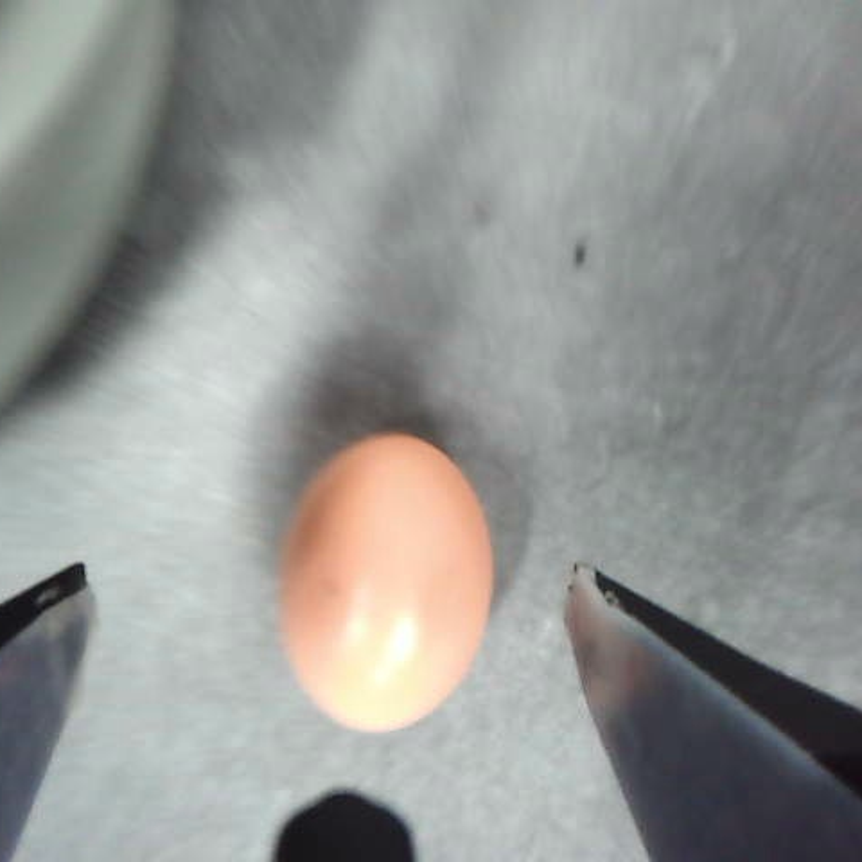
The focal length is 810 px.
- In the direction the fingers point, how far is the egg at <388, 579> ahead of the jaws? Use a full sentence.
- Projected onto the approach axis, the distance from the fingertips to the egg at <388, 579> comes to 19 mm.
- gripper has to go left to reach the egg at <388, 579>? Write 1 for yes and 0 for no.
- 0
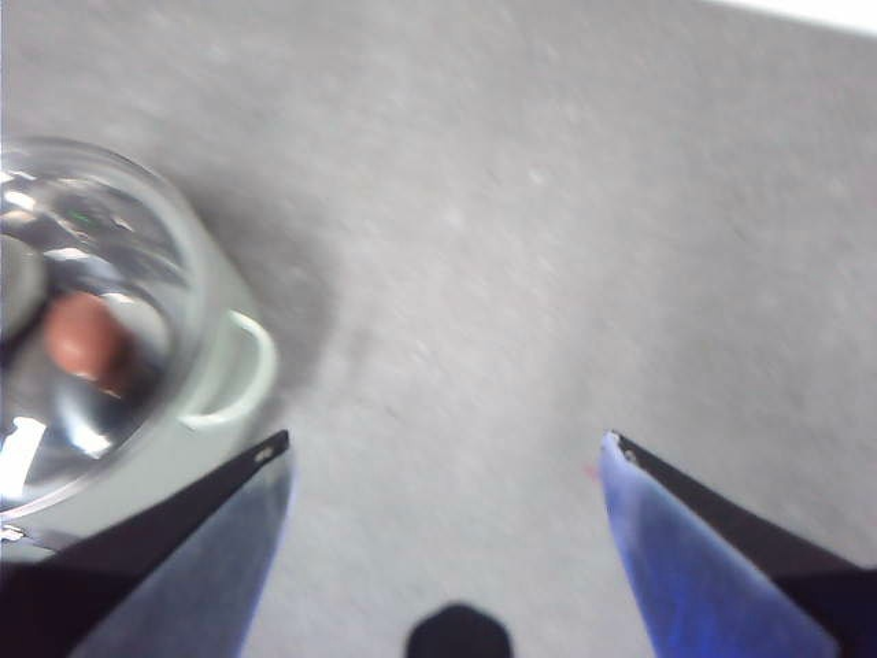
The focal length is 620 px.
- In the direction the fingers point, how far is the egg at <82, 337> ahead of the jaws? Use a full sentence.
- Projected onto the approach axis, the distance from the fingertips to the egg at <82, 337> comes to 256 mm.
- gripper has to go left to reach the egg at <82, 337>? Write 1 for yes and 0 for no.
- 1
